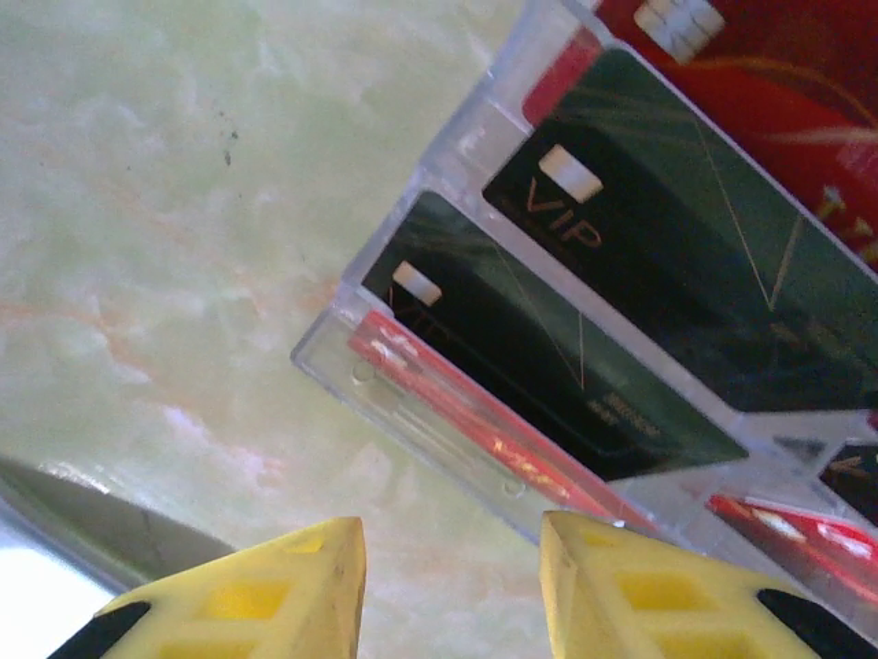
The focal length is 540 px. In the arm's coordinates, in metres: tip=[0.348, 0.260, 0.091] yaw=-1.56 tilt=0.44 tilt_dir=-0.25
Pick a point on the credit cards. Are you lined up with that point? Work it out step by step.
Credit cards: pixel (549, 343)
Where the gripper would land: (421, 442)
Gap right in the image ≈ 0.024 m
Gap up in the image ≈ 0.033 m
Image right, in the arm's axes = (cos(yaw), sin(yaw)) = (cos(-1.56), sin(-1.56)) = (0.011, -1.000)
Image up, in the arm's axes = (-sin(yaw), cos(yaw)) = (1.000, 0.011)
Move = gap right * image right + gap up * image up = 0.024 * (0.011, -1.000) + 0.033 * (1.000, 0.011) = (0.033, -0.024) m
Goal = tip + move = (0.348, 0.260) + (0.033, -0.024) = (0.381, 0.236) m
Length of the move = sqrt(0.033^2 + (-0.024)^2) = 0.041 m
Lined up (within 0.02 m)? 0.041 >= 0.02, so no
